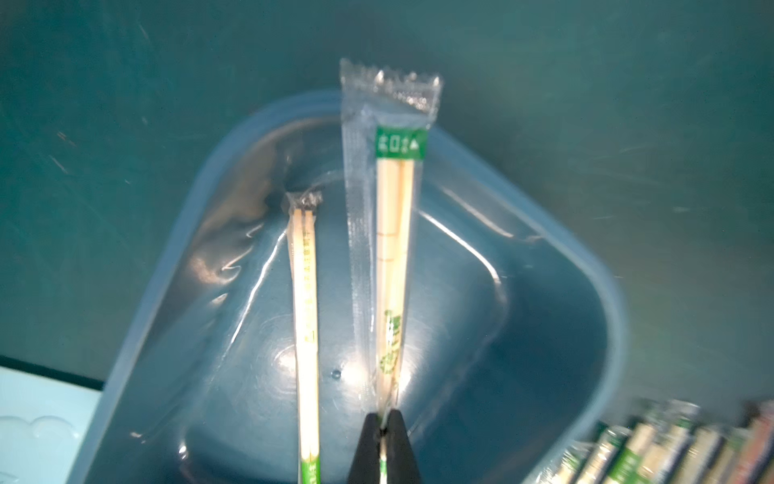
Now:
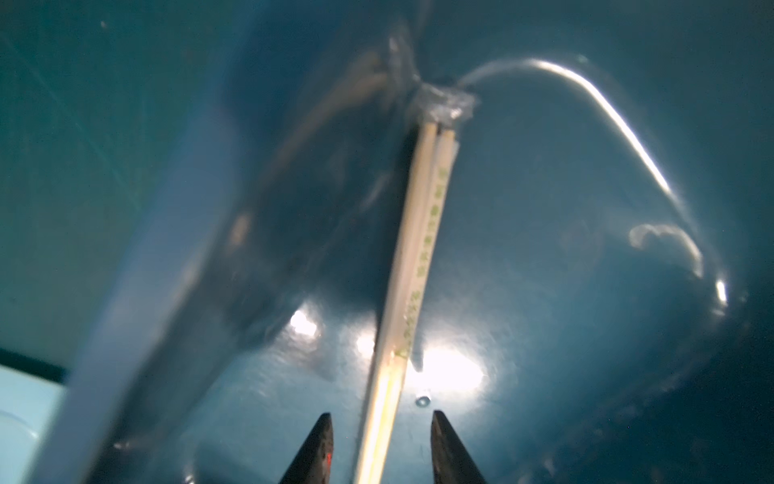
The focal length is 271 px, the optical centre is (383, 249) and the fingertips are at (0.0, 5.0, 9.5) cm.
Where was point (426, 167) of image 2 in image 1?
[298, 231]
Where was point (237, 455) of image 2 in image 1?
[216, 433]
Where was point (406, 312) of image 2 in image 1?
[305, 312]
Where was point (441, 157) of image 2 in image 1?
[306, 224]
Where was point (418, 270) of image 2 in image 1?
[305, 287]
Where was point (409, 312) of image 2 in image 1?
[307, 312]
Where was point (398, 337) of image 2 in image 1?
[305, 327]
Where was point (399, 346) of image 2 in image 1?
[307, 333]
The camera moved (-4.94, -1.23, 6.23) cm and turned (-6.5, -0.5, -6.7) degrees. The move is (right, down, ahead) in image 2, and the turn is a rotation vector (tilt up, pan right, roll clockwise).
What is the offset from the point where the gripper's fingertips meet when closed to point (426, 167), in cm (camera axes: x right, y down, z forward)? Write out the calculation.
Match in image 1: (298, 231)
Lens distortion: small
With the camera's turn undone = (298, 231) rotated by (6.5, 0.5, 6.7) degrees = (304, 190)
Shift in x = 304 - 426 = -122 px
Pixels from centre = 304 - 383 = -79 px
Depth = (focal length · move right - pixels from centre · move ahead) / shift = (271 · (-4.94) - (-79) · 6.23) / (-122) = (-1338.74 - (-492.17)) / (-122) = -846.57 / (-122) = 6.9 cm
Right of the camera = (x - centre x) · depth / focal length = (426 - 383) · 6.9 / 271 = 1.1 cm
Down from the camera = (y - centre y) · depth / focal length = (167 - 249) · 6.9 / 271 = -2.1 cm
From the fingertips = (right, down, depth) - fingertips = (1.1, -2.1, 6.9) - (0.0, 5.0, 9.5) = (1.1, -7.1, -2.6) cm
Would closing now pinch that exact spot? no
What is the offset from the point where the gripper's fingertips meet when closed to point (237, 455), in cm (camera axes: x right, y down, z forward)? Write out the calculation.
Match in image 1: (216, 433)
Lens distortion: small
With the camera's turn undone = (216, 433) rotated by (6.5, 0.5, 6.7) degrees = (212, 372)
Shift in y = 372 - 455 = -83 px
Pixels from centre = 372 - 249 = 123 px
Depth = (focal length · move down - pixels from centre · move ahead) / shift = (271 · (-1.23) - 123 · 6.23) / (-83) = (-333.33 - 766.29) / (-83) = -1099.62 / (-83) = 13.2 cm
Right of the camera ≈ -7.1 cm
Down from the camera ≈ 9.3 cm
From the fingertips = (right, down, depth) - fingertips = (-7.1, 9.3, 13.2) - (0.0, 5.0, 9.5) = (-7.1, 4.3, 3.7) cm
Would closing now pinch that exact spot? no
